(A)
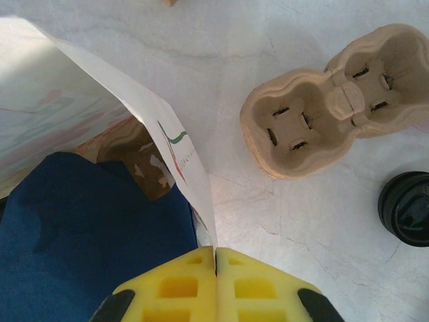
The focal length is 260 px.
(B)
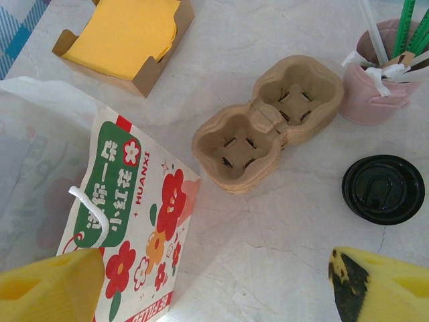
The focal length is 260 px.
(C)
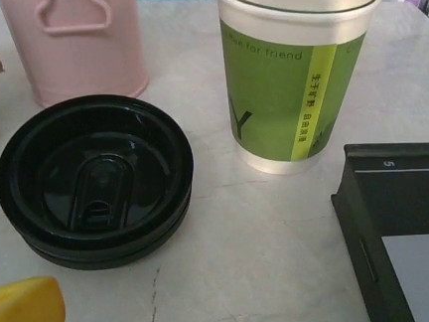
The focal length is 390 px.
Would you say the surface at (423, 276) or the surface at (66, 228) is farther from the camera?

the surface at (66, 228)

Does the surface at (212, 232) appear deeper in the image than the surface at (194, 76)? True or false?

false

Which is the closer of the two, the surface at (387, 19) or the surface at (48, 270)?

the surface at (48, 270)

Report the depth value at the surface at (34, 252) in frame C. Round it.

19 cm

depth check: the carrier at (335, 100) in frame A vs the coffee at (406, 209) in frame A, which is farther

the coffee

